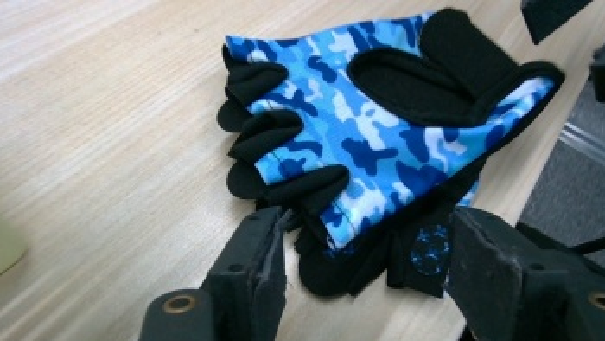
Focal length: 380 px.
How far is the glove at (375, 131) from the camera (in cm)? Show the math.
Physical size ≈ 10.4 cm
Opposite edges: (231, 150), (529, 112)
Apparent size = sqrt((529 - 231)^2 + (150 - 112)^2) = 300 px
Depth = focal length * physical size / apparent size = 380 * 10.4 / 300 = 13.2 cm
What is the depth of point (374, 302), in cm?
12.4
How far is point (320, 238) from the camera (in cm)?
12.0
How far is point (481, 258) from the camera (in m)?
0.082
